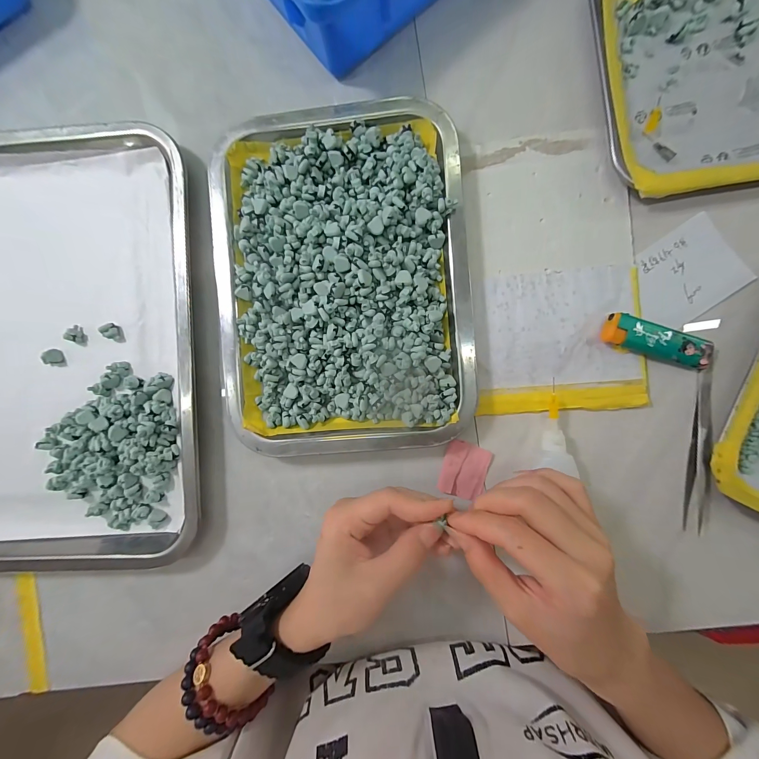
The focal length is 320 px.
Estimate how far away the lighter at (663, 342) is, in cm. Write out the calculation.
Opposite edges: (602, 325), (710, 360)
Real size parallel to the image plane ≈ 8.4 cm
Size in pixels = √((710 - 602)² + (360 - 325)²) = 114 px
Distance = focal length × real size / size in pixels = 320 × 8.4 / 114 = 23.6 cm
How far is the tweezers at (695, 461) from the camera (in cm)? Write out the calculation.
Opposite edges: (710, 369), (696, 531)
Real size parallel to the image plane ≈ 12.2 cm
Size in pixels = √((710 - 696)² + (531 - 369)²) = 163 px
Distance = focal length × real size / size in pixels = 320 × 12.2 / 163 = 24.0 cm
